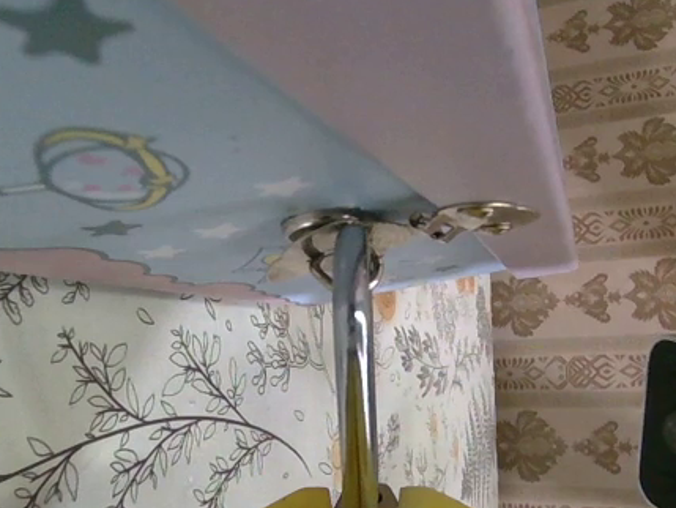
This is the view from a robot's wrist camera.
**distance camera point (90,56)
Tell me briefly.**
The depth is 48mm.

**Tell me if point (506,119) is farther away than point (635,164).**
no

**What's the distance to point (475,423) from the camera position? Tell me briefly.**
Approximately 454mm.

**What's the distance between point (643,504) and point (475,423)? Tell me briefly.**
Estimated: 214mm.

